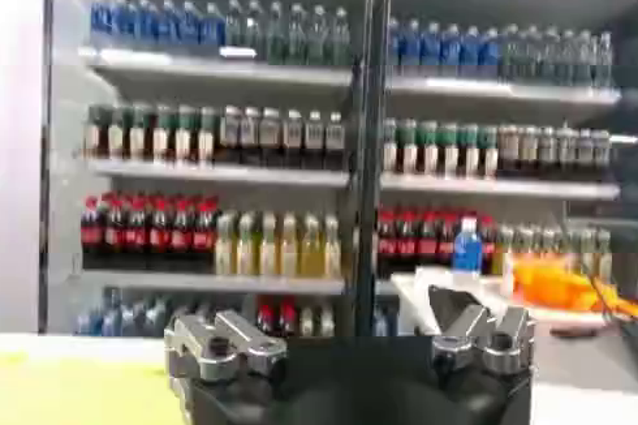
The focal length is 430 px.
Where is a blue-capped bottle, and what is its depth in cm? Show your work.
Location: (451, 39)
Opposite edges: (451, 25), (451, 76)
Size in pixels = 76 - 25 = 51 px
Actual size ≈ 16.1 cm
Depth = focal length * actual size / size in pixels = 430 * 16.1 / 51 = 135.7 cm
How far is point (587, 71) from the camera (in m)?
1.53
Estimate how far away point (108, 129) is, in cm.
134.0
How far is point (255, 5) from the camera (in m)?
1.38
